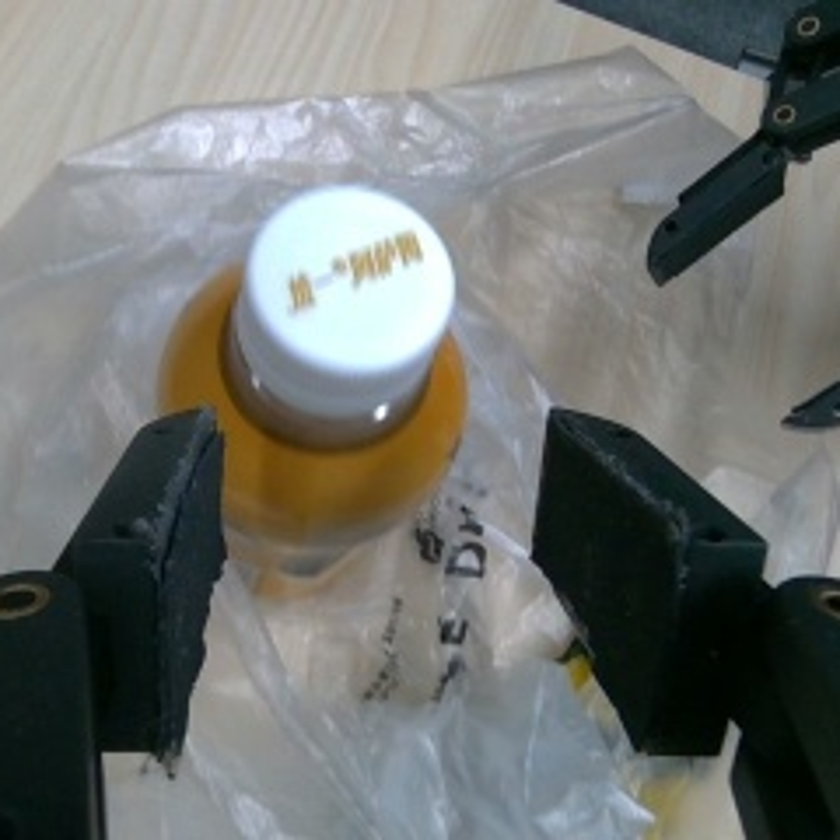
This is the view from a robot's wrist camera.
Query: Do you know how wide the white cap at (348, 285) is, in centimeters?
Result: 2.8 cm.
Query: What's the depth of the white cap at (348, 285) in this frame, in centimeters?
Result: 10.5 cm.
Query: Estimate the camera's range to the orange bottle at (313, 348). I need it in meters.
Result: 0.102 m.
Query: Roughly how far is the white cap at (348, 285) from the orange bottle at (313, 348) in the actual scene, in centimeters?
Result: 1.1 cm.
